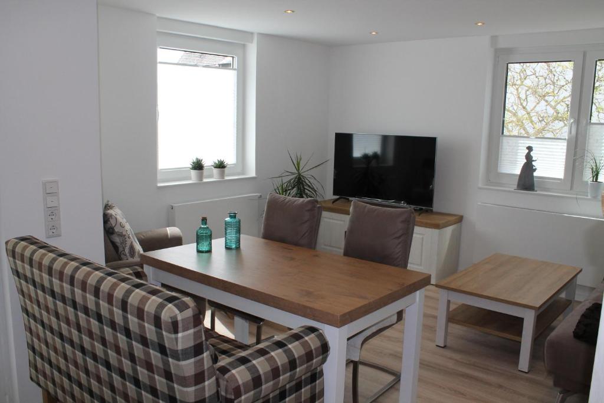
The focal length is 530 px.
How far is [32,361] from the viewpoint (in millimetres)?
2381

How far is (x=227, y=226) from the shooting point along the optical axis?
3.12 meters

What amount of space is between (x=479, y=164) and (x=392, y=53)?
62.2 inches

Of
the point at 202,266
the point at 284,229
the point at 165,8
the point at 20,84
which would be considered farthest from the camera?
the point at 165,8

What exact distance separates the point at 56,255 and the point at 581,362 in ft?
8.36

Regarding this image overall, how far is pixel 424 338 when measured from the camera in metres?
4.00

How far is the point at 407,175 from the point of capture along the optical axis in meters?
5.55

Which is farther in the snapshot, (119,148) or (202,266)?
(119,148)

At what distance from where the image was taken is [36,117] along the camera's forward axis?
2365 millimetres

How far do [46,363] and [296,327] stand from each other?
42.8 inches

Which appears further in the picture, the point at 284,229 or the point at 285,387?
the point at 284,229

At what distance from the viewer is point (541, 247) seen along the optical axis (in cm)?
505

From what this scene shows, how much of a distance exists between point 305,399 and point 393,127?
14.4 feet

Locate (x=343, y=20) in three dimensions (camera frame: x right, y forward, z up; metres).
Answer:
(0.36, 4.59, 1.57)

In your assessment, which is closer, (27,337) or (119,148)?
(27,337)

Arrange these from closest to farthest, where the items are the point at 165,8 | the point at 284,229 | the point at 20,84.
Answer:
the point at 20,84 → the point at 284,229 → the point at 165,8

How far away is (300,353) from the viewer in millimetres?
1912

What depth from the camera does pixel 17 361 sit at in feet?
8.19

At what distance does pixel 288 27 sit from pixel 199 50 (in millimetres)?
912

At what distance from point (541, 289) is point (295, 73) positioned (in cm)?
355

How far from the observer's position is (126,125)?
4.55m

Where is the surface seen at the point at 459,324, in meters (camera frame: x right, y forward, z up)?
(1.14, 3.80, -0.89)

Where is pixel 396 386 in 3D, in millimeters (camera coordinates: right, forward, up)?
(586, 3271, -1142)
